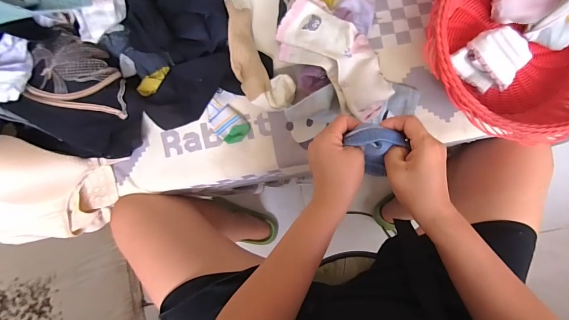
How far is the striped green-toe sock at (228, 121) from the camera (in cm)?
54.3
